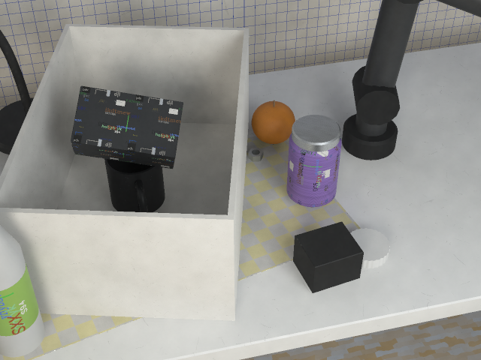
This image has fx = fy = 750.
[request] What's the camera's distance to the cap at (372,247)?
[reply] About 956 millimetres
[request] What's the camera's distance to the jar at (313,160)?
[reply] About 966 millimetres
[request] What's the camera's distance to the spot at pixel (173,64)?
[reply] About 1094 millimetres
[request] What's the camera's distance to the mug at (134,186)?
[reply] About 977 millimetres
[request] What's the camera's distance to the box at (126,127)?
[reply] About 922 millimetres
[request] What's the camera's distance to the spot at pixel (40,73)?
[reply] About 1343 millimetres
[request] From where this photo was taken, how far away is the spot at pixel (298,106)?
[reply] About 1201 millimetres
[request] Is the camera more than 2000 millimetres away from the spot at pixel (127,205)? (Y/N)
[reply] N
